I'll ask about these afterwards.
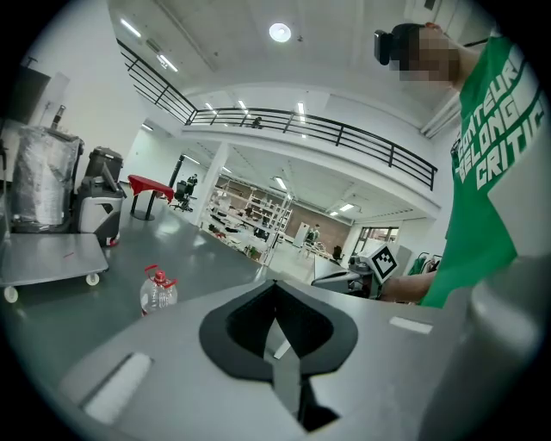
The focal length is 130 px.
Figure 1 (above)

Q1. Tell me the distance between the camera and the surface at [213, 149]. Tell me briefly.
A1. It's 4.68 meters away.

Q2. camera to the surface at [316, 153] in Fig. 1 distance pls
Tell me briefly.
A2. Depth: 2.42 meters.

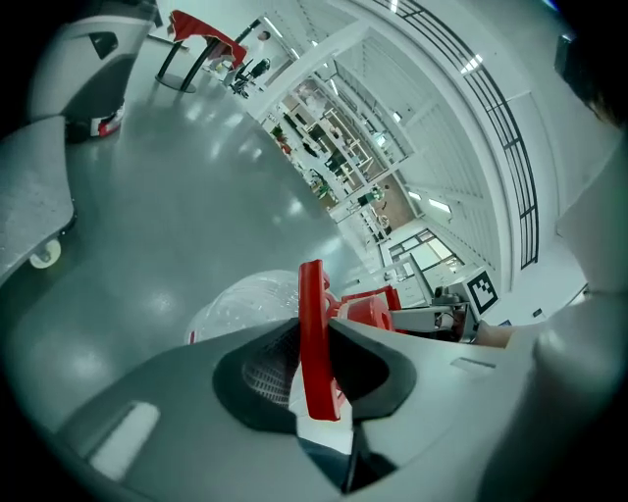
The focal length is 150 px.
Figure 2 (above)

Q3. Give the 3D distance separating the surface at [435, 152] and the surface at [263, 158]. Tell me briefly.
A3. I'd say 3.76 meters.

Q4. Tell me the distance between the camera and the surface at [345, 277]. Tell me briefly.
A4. Roughly 1.71 meters from the viewpoint.

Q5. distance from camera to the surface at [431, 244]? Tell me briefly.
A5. Close to 5.10 meters.

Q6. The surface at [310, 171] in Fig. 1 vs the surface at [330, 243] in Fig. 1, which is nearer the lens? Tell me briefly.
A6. The surface at [310, 171] in Fig. 1 is the nearer one.

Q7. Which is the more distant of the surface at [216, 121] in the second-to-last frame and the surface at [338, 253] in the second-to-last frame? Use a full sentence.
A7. The surface at [338, 253] in the second-to-last frame is the more distant one.

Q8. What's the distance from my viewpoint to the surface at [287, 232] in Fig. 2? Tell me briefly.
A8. Around 1.23 meters.

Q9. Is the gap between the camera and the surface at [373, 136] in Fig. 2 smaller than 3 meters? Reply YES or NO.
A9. YES

